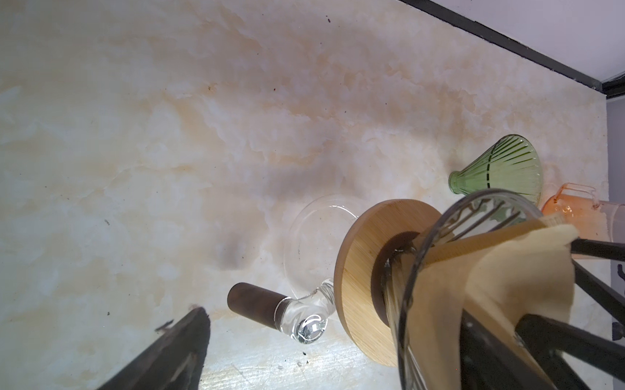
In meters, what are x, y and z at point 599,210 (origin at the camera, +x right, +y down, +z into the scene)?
(0.433, 0.022, 0.344)

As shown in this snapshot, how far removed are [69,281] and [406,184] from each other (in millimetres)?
336

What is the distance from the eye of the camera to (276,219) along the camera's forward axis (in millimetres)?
254

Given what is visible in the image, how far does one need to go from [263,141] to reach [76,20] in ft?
0.56

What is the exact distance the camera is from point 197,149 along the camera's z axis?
23.0 centimetres

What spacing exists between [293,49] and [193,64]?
10.2 centimetres

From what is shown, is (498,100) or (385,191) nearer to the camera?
(385,191)

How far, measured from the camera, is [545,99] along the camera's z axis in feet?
1.37

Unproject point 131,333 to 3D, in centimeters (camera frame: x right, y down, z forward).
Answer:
(-14.9, 10.6, 21.5)

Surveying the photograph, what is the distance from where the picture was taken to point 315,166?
26.8cm

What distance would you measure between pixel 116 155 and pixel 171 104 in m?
0.06

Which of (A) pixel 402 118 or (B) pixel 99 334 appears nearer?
(B) pixel 99 334

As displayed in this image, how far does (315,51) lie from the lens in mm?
269

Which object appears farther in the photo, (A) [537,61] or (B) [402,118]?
(A) [537,61]

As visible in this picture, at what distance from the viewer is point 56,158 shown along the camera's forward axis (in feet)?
0.65

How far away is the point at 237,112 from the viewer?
0.24m

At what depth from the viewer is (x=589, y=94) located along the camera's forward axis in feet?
1.54
